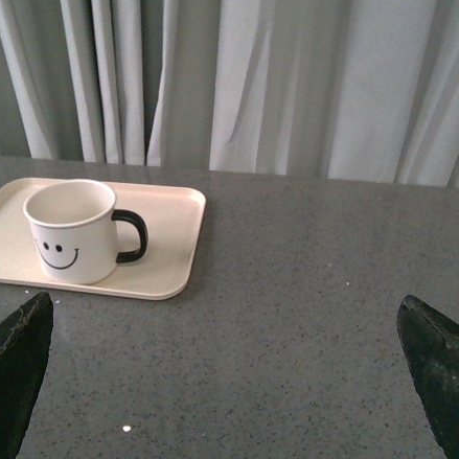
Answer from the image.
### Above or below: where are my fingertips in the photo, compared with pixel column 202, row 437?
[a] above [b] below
a

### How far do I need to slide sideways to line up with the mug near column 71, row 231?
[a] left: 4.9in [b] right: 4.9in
a

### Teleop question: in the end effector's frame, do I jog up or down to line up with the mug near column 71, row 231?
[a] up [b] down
b

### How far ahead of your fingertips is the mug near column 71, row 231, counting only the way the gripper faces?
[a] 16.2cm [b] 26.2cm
b

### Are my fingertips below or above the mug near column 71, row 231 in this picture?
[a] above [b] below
b

